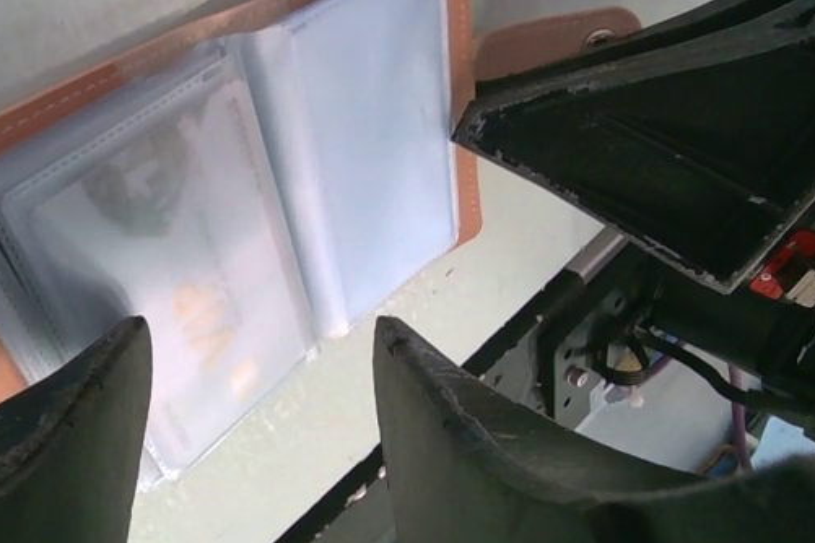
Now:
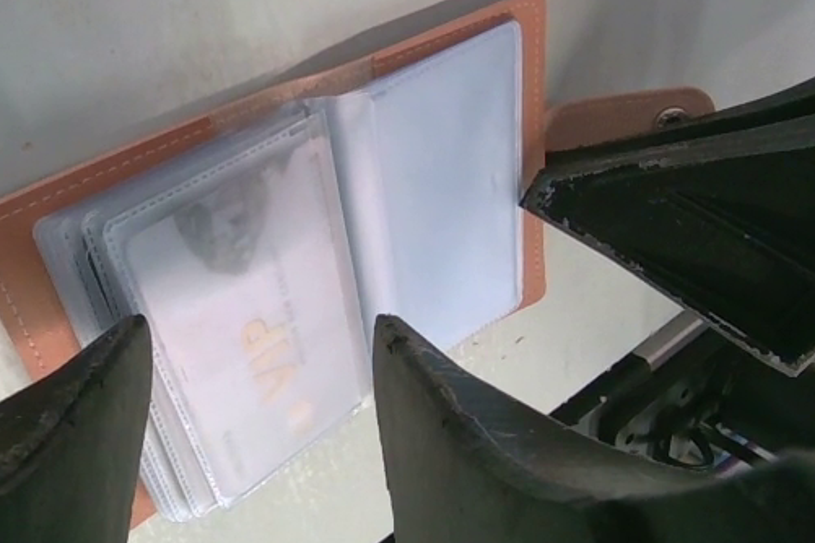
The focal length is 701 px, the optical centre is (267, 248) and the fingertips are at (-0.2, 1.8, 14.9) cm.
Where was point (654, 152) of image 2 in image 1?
[583, 75]
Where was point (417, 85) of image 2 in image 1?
[339, 16]
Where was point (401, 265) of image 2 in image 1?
[335, 213]
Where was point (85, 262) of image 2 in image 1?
out of view
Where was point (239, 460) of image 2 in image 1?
[183, 430]
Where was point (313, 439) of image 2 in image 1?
[258, 400]
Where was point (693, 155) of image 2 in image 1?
[622, 75]
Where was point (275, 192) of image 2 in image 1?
[194, 145]
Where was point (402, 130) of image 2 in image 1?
[327, 67]
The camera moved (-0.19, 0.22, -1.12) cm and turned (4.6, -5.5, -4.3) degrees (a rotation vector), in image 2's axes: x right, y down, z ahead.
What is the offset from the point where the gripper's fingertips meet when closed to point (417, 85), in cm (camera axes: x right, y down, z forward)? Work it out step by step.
Same point in image 1: (339, 16)
Lens distortion: small
Corrected for the turn = (339, 16) rotated by (-4.6, 5.5, 4.3) degrees = (421, 82)
Parallax in x = 421 - 417 = 4 px, too small to triangulate
Depth by eye ≈ 17.3 cm
Right of the camera = (x - centre x) · depth / focal length = (417 - 267) · 17.3 / 701 = 3.7 cm
Down from the camera = (y - centre y) · depth / focal length = (85 - 248) · 17.3 / 701 = -4.0 cm
From the fingertips = (right, down, depth) - fingertips = (3.7, -4.0, 17.3) - (-0.2, 1.8, 14.9) = (3.9, -5.8, 2.4) cm
If I closed now, would that point be between the fingertips? no
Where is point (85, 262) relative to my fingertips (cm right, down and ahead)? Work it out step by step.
Same point in image 1: out of view, so can't triangulate
Depth by eye ≈ 14.7 cm
Right of the camera = (x - centre x) · depth / focal length = (85 - 267) · 14.7 / 701 = -3.8 cm
Down from the camera = (y - centre y) · depth / focal length = (262 - 248) · 14.7 / 701 = 0.3 cm
From the fingertips = (right, down, depth) - fingertips = (-3.8, 0.3, 14.7) - (-0.2, 1.8, 14.9) = (-3.6, -1.5, -0.2) cm
If I closed now, would that point be between the fingertips? maybe
